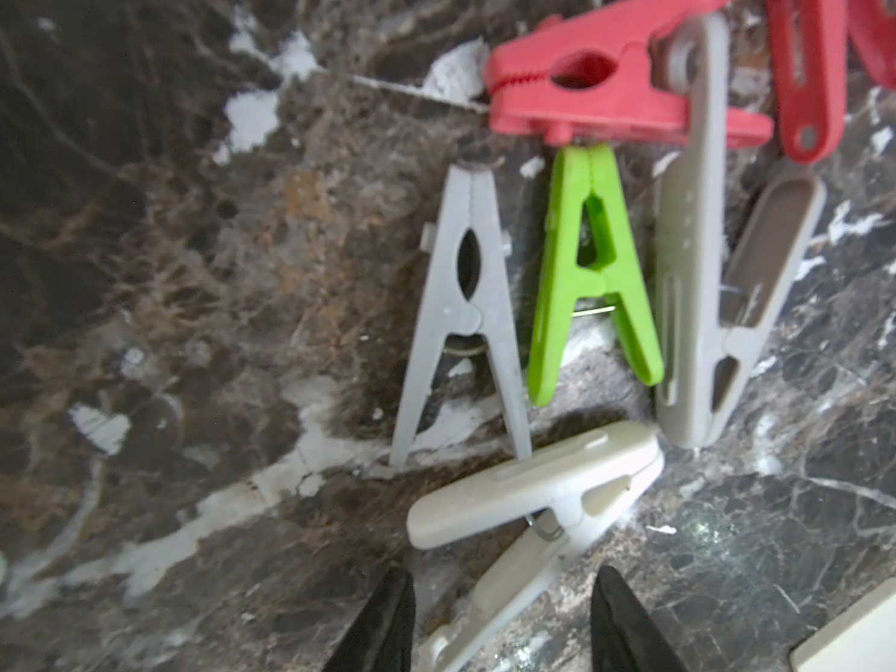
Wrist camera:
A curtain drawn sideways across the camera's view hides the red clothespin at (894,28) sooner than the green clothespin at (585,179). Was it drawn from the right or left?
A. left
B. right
B
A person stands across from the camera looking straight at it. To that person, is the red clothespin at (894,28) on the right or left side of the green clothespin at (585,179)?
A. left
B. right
A
